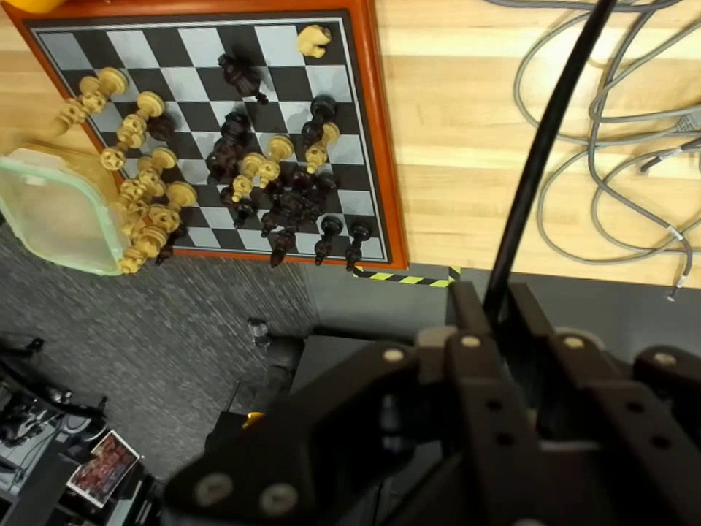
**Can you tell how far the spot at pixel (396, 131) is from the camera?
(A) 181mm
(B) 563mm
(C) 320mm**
B

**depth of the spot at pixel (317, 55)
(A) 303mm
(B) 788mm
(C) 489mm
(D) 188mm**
C

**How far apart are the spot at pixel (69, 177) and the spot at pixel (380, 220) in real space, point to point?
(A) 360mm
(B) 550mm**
A

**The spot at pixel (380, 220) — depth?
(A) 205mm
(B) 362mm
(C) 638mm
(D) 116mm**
C

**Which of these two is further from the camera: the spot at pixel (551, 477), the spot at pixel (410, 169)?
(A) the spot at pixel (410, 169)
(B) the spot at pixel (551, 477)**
A

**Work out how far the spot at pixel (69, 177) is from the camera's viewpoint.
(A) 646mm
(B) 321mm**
A

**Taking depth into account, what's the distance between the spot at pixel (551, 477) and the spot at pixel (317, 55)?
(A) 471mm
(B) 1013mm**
A

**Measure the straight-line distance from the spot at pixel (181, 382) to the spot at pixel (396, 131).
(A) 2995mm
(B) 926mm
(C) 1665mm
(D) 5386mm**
A

